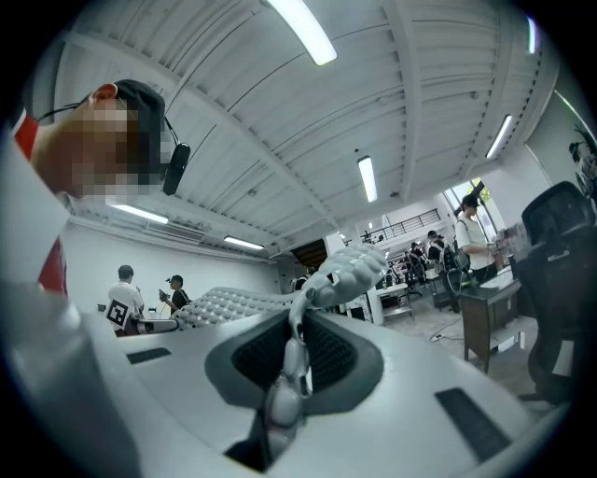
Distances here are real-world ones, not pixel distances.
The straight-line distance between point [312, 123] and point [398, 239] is 11.4 ft.
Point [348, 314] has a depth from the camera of 9.6 ft.
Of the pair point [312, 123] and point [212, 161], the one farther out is point [212, 161].
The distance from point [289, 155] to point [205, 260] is 12.0 ft.
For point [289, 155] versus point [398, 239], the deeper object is point [398, 239].
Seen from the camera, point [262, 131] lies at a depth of 6.8 ft.
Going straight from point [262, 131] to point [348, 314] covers 13.5 ft.
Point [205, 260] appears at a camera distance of 12.2 ft.
